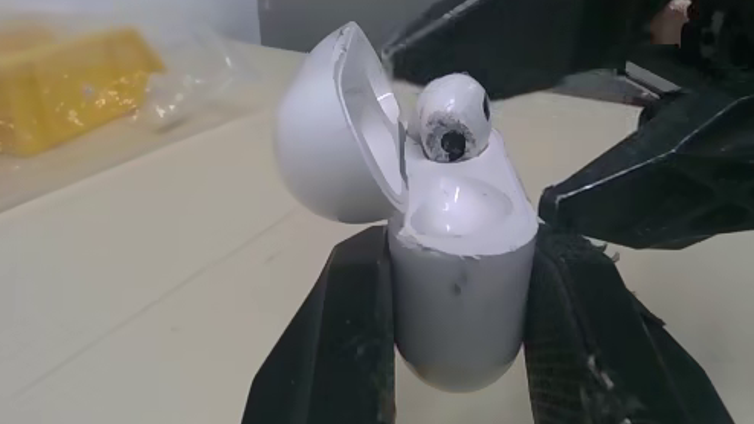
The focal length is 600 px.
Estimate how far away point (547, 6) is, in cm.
12.2
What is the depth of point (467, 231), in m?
0.08
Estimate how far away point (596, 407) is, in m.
0.06
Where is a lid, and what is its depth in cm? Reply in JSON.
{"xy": [339, 133], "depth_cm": 7.8}
